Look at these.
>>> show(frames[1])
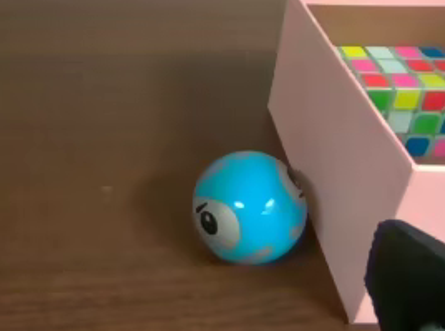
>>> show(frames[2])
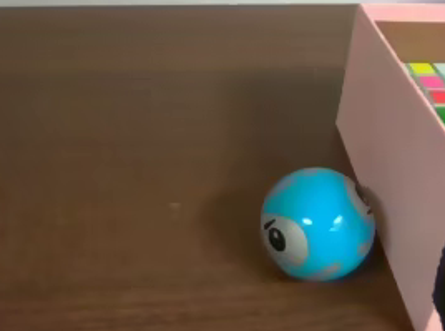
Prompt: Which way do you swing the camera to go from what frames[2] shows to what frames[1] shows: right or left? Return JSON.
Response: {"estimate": "right"}

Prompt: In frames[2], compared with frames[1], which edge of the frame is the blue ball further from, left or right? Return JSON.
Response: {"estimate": "left"}

